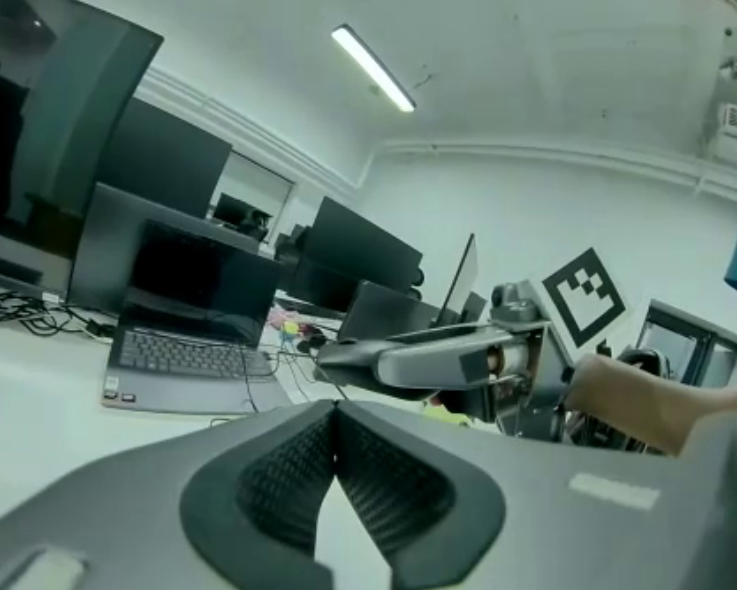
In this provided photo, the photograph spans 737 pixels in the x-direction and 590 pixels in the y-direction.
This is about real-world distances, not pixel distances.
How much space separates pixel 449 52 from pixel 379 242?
8.100 feet

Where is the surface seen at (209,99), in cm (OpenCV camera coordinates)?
(-155.6, -197.5, 199.1)

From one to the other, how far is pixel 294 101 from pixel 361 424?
3618 millimetres

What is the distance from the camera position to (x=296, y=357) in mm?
655

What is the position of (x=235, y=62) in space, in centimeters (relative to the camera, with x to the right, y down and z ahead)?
(-136.5, -252.5, 205.7)

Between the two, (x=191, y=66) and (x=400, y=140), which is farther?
(x=400, y=140)

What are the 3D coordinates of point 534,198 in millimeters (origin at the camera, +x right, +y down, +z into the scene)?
(1705, -942, 2435)

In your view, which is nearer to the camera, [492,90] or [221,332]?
[221,332]

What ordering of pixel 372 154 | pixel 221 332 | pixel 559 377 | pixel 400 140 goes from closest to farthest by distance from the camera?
pixel 559 377
pixel 221 332
pixel 400 140
pixel 372 154

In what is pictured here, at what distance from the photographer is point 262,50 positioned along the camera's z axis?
7.077 ft

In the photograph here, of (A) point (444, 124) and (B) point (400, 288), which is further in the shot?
(A) point (444, 124)

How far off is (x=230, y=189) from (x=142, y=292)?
322.3 centimetres

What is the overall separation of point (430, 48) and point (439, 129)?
114.4 cm

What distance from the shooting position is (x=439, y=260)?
2.934 meters

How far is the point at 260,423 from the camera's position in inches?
3.25

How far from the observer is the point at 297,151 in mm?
2936

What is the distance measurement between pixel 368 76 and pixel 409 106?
0.704 metres

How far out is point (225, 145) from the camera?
0.576 m

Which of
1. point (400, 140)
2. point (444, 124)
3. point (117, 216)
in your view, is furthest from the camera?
point (400, 140)

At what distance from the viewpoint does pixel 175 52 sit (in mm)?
1616

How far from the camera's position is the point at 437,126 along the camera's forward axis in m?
3.053

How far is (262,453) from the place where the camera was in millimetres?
66

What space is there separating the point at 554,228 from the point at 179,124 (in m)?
2.889
